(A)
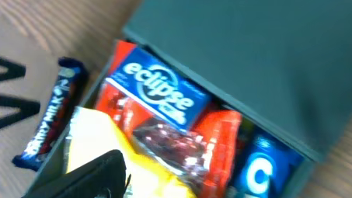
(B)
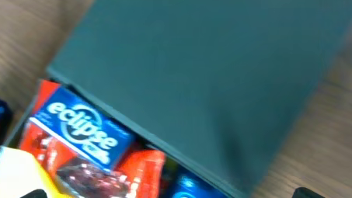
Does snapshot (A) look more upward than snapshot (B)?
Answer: no
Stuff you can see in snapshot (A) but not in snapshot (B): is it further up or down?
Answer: down
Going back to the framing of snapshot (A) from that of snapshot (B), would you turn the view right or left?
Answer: left
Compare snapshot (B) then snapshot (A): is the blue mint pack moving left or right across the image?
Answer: right
